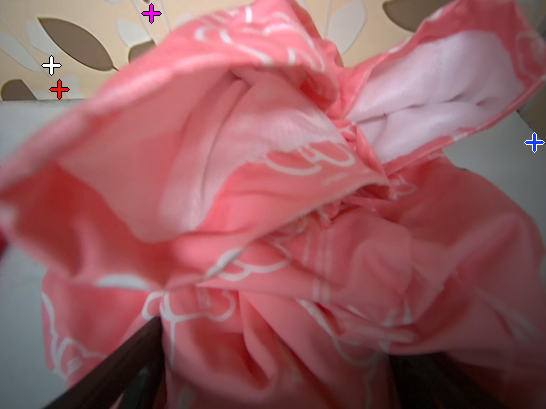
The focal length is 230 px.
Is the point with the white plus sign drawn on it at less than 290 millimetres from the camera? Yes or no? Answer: no
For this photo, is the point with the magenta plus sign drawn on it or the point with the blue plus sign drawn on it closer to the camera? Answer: The point with the magenta plus sign drawn on it and the point with the blue plus sign drawn on it differ in depth, and the closer of them is the point with the blue plus sign drawn on it.
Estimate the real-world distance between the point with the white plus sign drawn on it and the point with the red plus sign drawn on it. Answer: Taking depth into account, the point with the white plus sign drawn on it and the point with the red plus sign drawn on it are 42 millimetres apart.
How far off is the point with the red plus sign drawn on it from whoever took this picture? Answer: Seen from the camera, the point with the red plus sign drawn on it lies at a depth of 438 millimetres.
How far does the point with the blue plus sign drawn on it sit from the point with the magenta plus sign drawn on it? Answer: The Euclidean distance from the point with the magenta plus sign drawn on it to the point with the blue plus sign drawn on it measures 568 millimetres.
